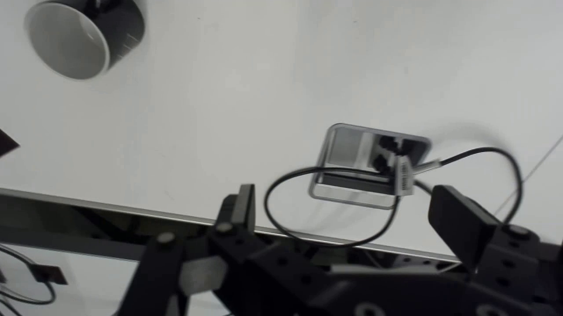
[request] is the camera less than 83 cm away from the black mug near <88, 39>
(yes/no)
[reply] yes
[request] If I'm looking through this camera, how far away is the tabletop near <219, 109>? (Unit: centimeters) Use a full sentence.
[reply] The tabletop near <219, 109> has a depth from the camera of 46.7 cm.
[request] Given the spot at pixel <343, 227> and the spot at pixel <228, 117>, return the one farther from the camera. Use a full sentence.
[reply] In this photo, of the spot at pixel <343, 227> and the spot at pixel <228, 117>, the more distant one is the spot at pixel <343, 227>.
[request] Seen from the camera, which is farther off, the spot at pixel <40, 209> or the spot at pixel <444, 14>? Use a full sentence.
[reply] Comparing the spot at pixel <444, 14> and the spot at pixel <40, 209>, the more distant object is the spot at pixel <40, 209>.
[request] Which is closer to where the photo was taken from, the spot at pixel <518, 217> or the spot at pixel <249, 128>? Use a full sentence.
[reply] The nearer to the camera, of the spot at pixel <518, 217> and the spot at pixel <249, 128>, is the spot at pixel <249, 128>.
[request] Looking at this photo, what's the depth of the spot at pixel <267, 123>? (Unit: centimeters) Use a full sentence.
[reply] From where the picture was taken, the spot at pixel <267, 123> is about 47.7 cm away.
